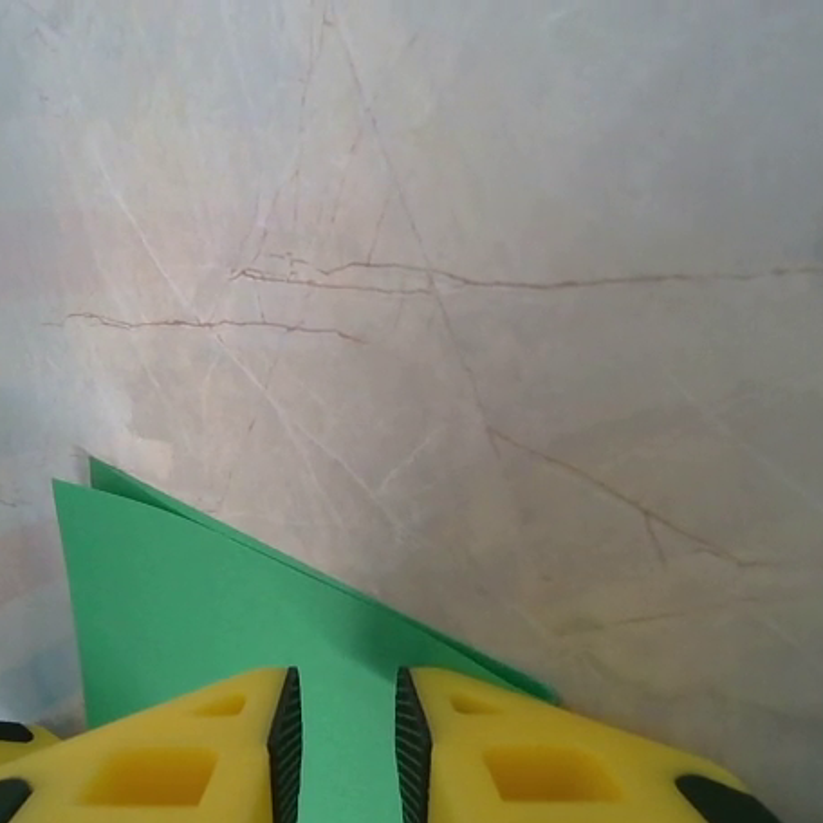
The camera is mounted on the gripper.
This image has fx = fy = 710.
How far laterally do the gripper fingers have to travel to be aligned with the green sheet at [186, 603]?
2.8 cm left.
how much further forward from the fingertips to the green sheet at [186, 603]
Roughly 3.1 cm.
